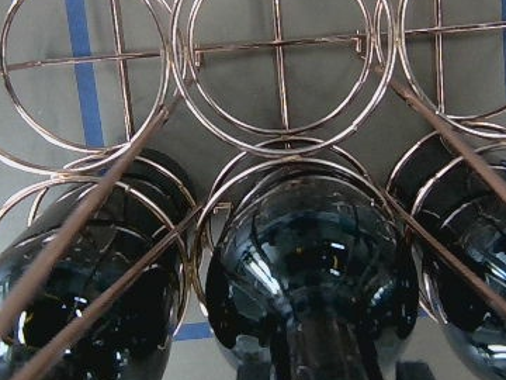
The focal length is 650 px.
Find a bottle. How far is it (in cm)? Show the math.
Location: (311, 280)
Edge pixels: (239, 358), (417, 287)
Apparent size = √((417 − 239)² + (358 − 287)²) = 192 px
True size ≈ 6.2 cm
Distance = focal length × true size / apparent size = 650 × 6.2 / 192 = 21.0 cm
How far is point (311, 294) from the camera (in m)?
0.19
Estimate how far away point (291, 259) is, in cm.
20.2
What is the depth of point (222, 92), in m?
0.36
